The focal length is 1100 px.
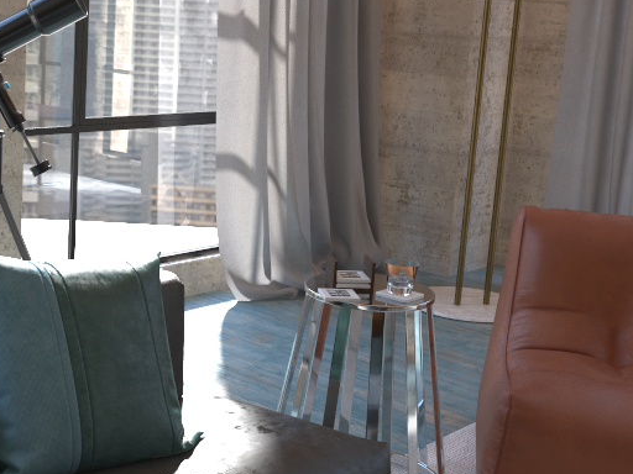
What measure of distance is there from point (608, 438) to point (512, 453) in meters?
0.25

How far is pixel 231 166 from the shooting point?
16.3ft

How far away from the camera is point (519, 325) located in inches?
141

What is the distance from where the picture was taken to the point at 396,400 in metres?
3.99

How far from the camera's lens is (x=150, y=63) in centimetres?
472

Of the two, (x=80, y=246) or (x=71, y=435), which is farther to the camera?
(x=80, y=246)

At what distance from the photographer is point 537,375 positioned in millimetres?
3254

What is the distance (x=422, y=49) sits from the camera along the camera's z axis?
19.0ft

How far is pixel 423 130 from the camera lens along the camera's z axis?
5.85 metres

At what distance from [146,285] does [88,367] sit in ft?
0.90

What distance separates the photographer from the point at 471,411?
13.0 ft

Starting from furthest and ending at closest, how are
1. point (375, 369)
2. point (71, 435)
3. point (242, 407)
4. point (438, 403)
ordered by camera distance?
point (438, 403) → point (375, 369) → point (242, 407) → point (71, 435)

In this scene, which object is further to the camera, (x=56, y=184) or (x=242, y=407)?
(x=56, y=184)

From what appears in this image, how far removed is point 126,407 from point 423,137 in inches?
150

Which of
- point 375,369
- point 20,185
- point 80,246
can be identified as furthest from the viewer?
point 80,246

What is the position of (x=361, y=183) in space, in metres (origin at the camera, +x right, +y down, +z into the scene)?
(0.22, -0.27, 5.47)

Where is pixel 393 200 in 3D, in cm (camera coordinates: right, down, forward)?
(41, -20, 602)

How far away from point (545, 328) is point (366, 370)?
36.9 inches

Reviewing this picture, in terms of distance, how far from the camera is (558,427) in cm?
305

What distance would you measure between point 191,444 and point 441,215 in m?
3.61

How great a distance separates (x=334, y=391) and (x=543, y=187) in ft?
11.1

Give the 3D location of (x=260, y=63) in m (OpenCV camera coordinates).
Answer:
(-0.25, -0.78, 4.88)

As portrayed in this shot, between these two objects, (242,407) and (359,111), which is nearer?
(242,407)
